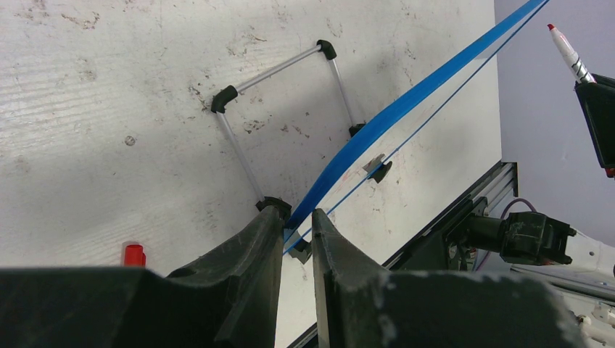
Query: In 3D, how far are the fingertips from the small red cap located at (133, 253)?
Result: 5.3 inches
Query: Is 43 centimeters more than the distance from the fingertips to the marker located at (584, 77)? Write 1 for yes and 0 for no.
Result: 1
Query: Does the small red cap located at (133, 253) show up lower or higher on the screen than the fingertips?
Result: lower
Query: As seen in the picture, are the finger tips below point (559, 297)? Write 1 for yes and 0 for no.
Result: 0
